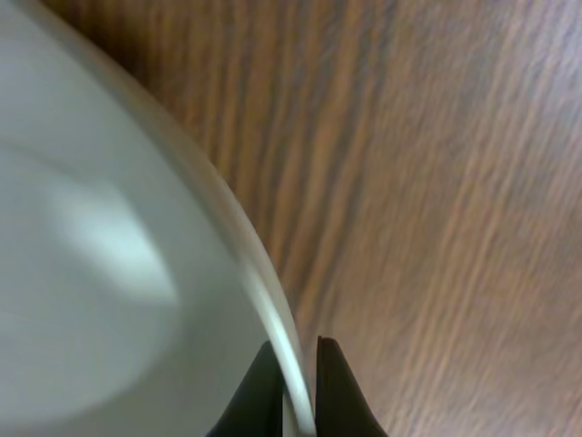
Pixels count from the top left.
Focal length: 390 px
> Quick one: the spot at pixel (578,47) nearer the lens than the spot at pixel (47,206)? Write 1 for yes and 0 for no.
1
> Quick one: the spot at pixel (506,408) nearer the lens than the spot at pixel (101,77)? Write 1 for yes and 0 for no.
0
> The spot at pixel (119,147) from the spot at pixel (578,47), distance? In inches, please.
About 4.0 in
